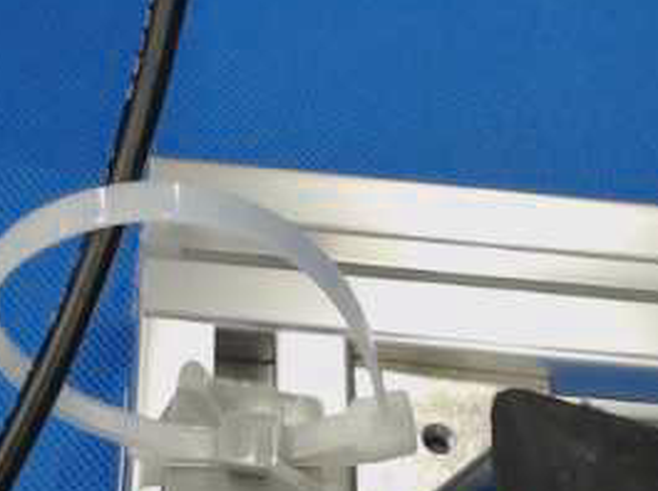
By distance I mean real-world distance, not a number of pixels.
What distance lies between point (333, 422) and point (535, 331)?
0.122 feet

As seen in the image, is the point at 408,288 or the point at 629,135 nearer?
the point at 408,288

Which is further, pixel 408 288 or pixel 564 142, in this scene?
pixel 564 142

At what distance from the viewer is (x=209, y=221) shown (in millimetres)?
157

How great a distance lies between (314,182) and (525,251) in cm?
3.2

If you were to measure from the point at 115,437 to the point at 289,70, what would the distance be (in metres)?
0.115

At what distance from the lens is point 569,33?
0.312 m

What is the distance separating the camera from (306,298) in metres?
0.222

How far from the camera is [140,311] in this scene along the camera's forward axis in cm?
21.9

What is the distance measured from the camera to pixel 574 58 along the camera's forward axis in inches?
12.13

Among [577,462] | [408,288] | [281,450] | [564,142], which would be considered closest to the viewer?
[577,462]

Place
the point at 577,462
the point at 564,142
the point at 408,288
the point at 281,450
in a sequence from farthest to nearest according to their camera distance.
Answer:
the point at 564,142 → the point at 408,288 → the point at 281,450 → the point at 577,462

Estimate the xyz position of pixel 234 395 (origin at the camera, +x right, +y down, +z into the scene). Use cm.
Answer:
(-1.2, 2.0, 21.1)

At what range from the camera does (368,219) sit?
0.767 feet

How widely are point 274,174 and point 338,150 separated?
0.163ft

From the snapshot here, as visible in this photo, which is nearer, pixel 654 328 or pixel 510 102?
pixel 654 328

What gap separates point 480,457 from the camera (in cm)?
22.0

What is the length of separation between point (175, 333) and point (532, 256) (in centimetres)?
5.4

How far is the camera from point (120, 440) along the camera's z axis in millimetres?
195

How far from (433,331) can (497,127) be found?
7.8cm

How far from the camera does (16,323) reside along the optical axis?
0.251 m

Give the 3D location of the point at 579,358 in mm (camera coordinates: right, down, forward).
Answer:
(35, 16, 226)

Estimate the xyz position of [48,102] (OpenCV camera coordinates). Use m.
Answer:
(-0.049, -0.025, 0.280)
